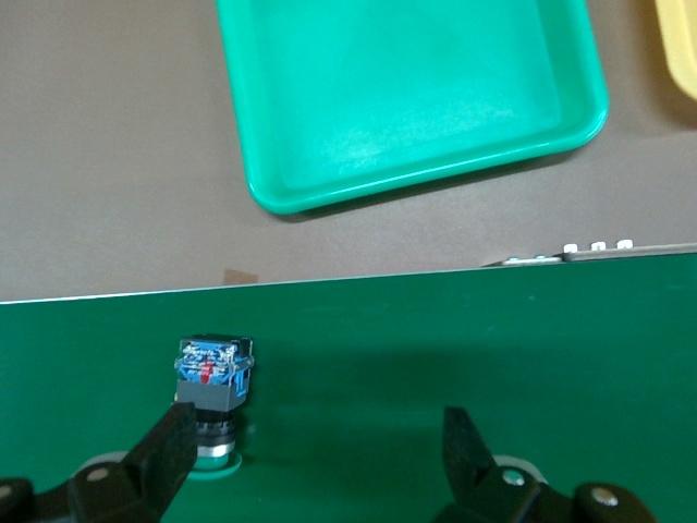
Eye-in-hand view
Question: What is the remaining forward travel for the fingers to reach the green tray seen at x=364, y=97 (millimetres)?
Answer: 180 mm

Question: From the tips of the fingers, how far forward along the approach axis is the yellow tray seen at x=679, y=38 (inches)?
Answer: 4.6 in

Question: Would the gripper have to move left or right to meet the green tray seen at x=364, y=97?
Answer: right

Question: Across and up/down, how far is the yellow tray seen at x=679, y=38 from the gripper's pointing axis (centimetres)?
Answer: right: 21.6 cm, up: 18.7 cm

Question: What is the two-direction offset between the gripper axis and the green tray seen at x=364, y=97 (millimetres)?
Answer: right: 22 mm, up: 168 mm

